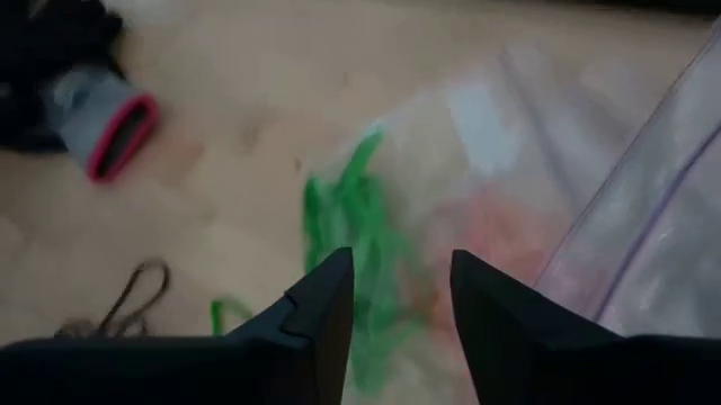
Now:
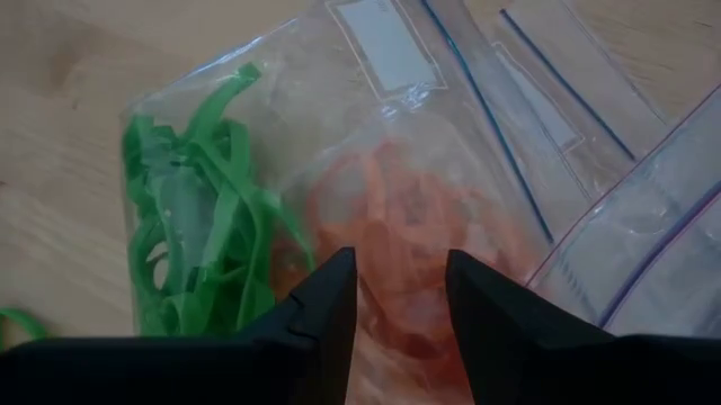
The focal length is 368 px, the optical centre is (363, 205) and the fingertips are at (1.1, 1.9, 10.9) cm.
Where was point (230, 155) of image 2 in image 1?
[368, 204]
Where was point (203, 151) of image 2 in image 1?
[350, 201]
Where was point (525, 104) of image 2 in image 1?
[584, 153]
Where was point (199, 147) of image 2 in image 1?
[347, 199]
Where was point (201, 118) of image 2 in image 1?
[348, 175]
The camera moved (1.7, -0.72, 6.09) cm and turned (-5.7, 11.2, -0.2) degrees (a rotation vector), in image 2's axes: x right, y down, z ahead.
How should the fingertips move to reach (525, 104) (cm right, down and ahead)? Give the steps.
Same point in image 1: (584, 153)
Lens distortion: small, but the shift is too small to rely on once the turn is undone
Depth: about 14.7 cm
Right of the camera = (x - centre x) * depth / focal length = (525 - 363) * 14.7 / 368 = 6.5 cm
Down from the camera = (y - centre y) * depth / focal length = (104 - 205) * 14.7 / 368 = -4.0 cm
Offset = (right, down, depth) - fingertips = (6.5, -4.0, 14.7) - (1.1, 1.9, 10.9) = (5.4, -5.9, 3.8) cm
Would the fingertips close on that exact spot? no
